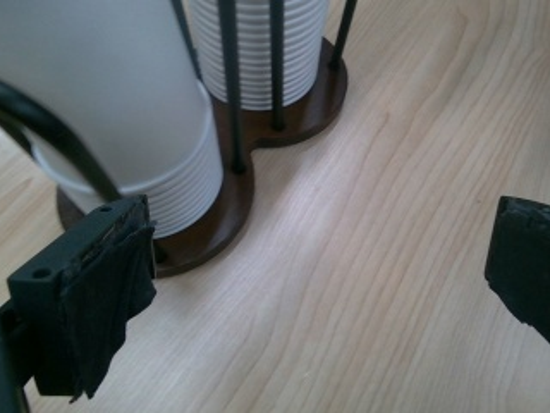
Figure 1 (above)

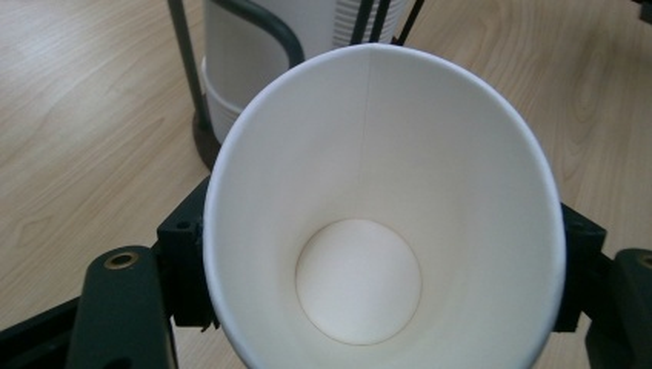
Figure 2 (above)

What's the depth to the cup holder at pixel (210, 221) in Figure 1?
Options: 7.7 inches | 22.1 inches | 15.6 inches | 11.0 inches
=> 7.7 inches
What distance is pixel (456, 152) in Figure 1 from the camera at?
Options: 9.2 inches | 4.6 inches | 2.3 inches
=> 9.2 inches
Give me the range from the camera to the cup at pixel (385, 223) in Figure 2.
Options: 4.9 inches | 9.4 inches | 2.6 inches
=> 4.9 inches
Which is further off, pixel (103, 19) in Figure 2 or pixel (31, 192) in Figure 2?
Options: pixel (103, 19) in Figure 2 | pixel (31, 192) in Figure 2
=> pixel (103, 19) in Figure 2
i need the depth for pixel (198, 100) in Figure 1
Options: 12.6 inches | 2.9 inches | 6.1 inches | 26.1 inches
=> 6.1 inches
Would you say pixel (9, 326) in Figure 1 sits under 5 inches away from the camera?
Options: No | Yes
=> Yes
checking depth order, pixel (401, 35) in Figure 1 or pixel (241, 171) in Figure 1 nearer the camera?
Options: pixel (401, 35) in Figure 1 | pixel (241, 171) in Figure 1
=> pixel (241, 171) in Figure 1
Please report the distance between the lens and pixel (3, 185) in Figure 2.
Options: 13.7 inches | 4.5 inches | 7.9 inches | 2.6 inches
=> 7.9 inches
